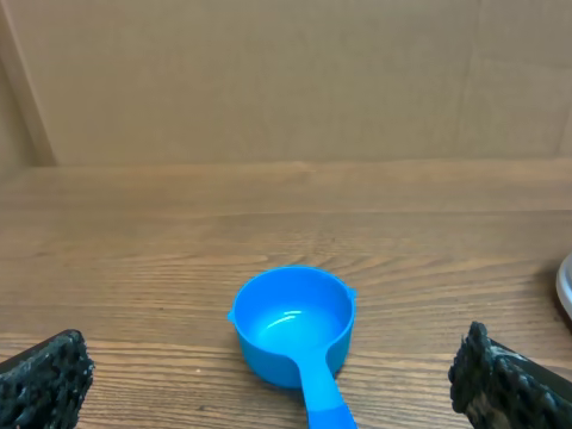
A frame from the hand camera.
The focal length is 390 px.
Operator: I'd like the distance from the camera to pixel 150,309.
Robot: The distance between the lens and pixel 150,309 is 13.8 in.
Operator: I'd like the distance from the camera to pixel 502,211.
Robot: The distance between the lens and pixel 502,211 is 17.8 in.
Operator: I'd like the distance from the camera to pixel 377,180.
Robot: The distance between the lens and pixel 377,180 is 21.4 in.
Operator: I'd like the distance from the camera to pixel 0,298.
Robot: The distance between the lens and pixel 0,298 is 14.8 in.
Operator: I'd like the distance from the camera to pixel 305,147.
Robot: The distance between the lens and pixel 305,147 is 24.2 in.
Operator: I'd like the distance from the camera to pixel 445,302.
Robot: The distance between the lens and pixel 445,302 is 13.2 in.
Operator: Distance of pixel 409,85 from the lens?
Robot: The image puts pixel 409,85 at a depth of 21.8 in.
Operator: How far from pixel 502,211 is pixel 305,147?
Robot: The estimated distance from pixel 502,211 to pixel 305,147 is 11.5 in.
